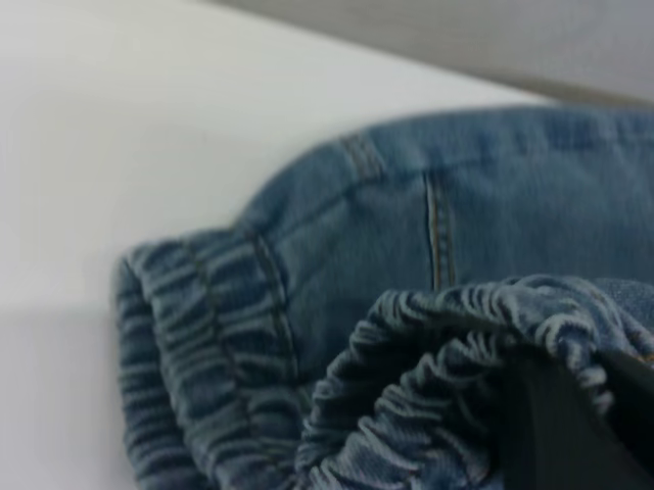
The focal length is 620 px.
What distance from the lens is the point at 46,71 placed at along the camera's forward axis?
8.21 inches

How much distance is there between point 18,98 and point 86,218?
0.146 feet

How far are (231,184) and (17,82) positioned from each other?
0.075 metres

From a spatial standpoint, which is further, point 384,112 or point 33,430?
point 384,112

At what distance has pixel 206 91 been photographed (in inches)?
9.07

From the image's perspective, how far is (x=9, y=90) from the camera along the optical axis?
0.664ft

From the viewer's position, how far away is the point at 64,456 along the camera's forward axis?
0.598 ft

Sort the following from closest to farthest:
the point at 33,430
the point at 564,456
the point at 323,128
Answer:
the point at 564,456
the point at 33,430
the point at 323,128

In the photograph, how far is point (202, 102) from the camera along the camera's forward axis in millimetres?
229

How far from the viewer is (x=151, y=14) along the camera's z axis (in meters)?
0.230

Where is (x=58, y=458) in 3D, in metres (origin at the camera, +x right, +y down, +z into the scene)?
(-0.079, 0.059, 0.181)

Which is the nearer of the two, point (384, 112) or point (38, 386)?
point (38, 386)

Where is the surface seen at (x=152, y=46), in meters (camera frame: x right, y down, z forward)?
(-0.065, -0.074, 0.226)

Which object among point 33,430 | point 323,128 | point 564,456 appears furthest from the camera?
point 323,128

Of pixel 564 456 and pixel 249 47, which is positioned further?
pixel 249 47

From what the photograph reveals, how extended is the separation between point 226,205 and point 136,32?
0.070 meters

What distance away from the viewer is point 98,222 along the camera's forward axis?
20.3 centimetres

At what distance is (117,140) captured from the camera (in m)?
0.212

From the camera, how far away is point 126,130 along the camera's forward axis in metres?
0.214

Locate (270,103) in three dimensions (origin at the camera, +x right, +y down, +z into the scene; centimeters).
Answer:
(-2.5, -5.8, 24.1)

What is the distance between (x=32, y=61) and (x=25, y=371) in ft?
0.330

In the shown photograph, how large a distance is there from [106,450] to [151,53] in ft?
0.446
